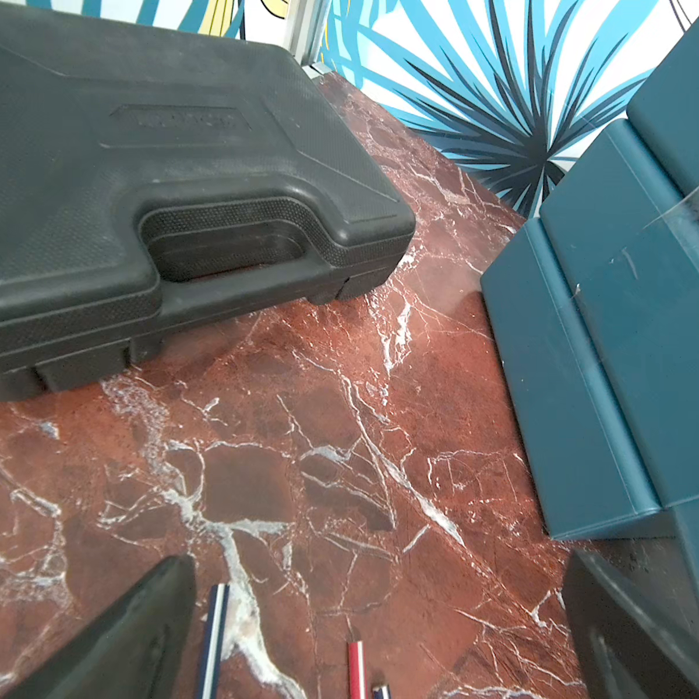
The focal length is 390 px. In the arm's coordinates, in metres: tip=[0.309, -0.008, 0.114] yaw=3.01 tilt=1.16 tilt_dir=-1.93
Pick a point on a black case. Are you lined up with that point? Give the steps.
Black case: at (94, 182)
Where the gripper would land, going straight down: (271, 608)
Offset right in the picture ≈ -0.113 m
Offset up in the picture ≈ 0.136 m
Picture right, in the arm's axes = (cos(yaw), sin(yaw)) = (cos(3.01), sin(3.01)) = (-0.991, 0.131)
Picture up, in the arm's axes = (-sin(yaw), cos(yaw)) = (-0.131, -0.991)
Move = offset right * picture right + offset up * picture up = -0.113 * (-0.991, 0.131) + 0.136 * (-0.131, -0.991) = (0.094, -0.150) m
Goal = tip + move = (0.309, -0.008) + (0.094, -0.150) = (0.403, -0.158) m
Distance to move = sqrt(0.094^2 + (-0.150)^2) = 0.177 m
Lined up (within 0.02 m)? 0.177 >= 0.02, so no
